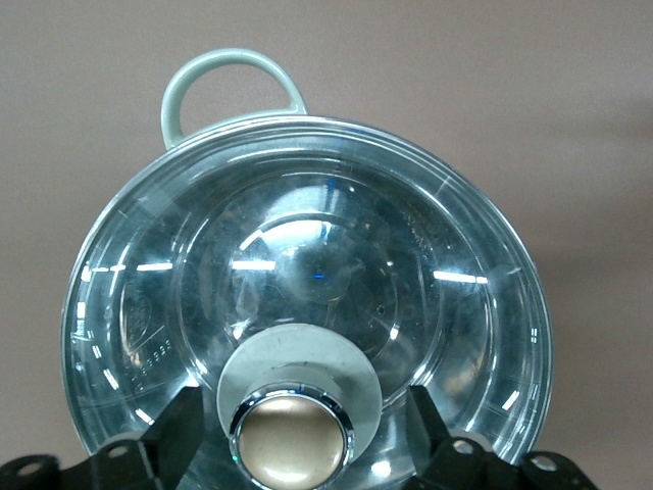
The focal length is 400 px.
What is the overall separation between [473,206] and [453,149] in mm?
140

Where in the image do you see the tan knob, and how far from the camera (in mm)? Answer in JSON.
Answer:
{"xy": [290, 445], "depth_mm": 140}

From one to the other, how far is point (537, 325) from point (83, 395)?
235 millimetres

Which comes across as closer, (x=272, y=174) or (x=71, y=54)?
(x=272, y=174)

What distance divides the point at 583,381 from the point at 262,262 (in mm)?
304

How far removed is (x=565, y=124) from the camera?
30.5 centimetres

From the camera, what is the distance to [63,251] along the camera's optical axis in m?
0.324

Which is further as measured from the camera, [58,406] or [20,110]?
[58,406]

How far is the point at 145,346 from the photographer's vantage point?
0.224m

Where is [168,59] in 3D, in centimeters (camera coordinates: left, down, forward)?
(12.2, -14.4, 29.7)

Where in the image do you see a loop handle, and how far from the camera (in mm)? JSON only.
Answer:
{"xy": [232, 79], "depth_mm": 300}

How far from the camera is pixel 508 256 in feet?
0.619

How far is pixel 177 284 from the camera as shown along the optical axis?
0.738 feet

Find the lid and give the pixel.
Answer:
(306, 234)

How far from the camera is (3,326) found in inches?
13.21

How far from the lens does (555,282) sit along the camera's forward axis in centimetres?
32.8

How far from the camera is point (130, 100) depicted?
303 millimetres

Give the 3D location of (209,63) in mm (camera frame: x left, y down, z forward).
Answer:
(68, -105, 221)

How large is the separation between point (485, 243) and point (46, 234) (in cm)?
33.4

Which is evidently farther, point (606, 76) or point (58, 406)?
point (58, 406)
